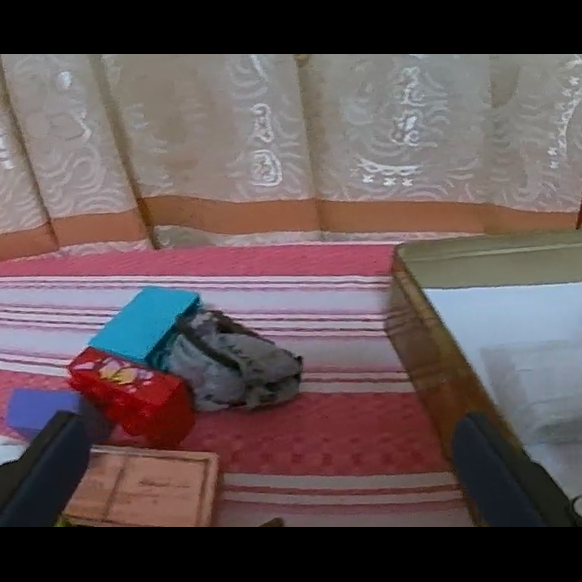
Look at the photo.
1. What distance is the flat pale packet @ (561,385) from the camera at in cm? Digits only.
18.4
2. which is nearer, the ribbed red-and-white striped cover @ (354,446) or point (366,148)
ribbed red-and-white striped cover @ (354,446)
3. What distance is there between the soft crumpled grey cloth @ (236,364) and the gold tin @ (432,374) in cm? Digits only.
9.3
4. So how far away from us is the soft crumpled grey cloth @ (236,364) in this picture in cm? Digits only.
20.2
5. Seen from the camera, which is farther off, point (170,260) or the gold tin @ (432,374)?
point (170,260)
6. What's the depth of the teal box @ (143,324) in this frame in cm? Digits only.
23.0
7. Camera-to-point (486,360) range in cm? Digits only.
22.8
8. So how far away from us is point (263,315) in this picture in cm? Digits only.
28.8
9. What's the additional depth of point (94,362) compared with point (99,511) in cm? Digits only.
5.6
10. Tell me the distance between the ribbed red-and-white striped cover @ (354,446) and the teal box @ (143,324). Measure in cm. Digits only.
12.8
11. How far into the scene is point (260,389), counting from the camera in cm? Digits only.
20.9
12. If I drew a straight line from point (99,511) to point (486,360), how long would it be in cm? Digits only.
20.9
